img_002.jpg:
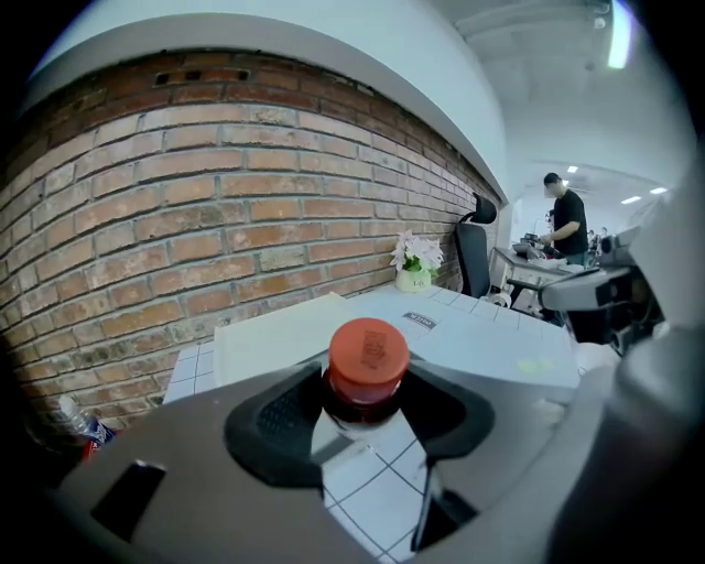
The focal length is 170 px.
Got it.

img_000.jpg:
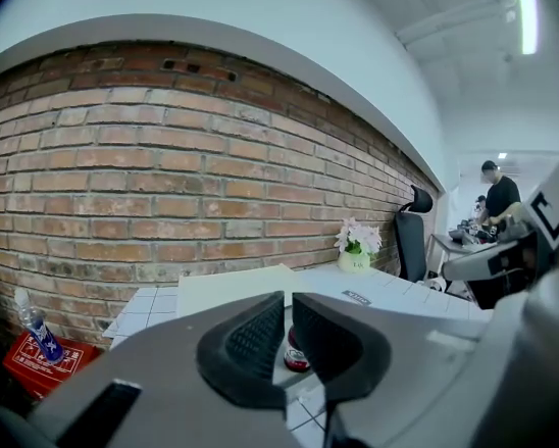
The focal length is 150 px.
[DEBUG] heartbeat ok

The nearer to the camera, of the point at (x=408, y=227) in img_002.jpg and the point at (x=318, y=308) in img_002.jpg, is the point at (x=318, y=308) in img_002.jpg.
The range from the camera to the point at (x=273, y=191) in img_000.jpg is 18.4 inches.
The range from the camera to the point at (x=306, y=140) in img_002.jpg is 13.0 inches.
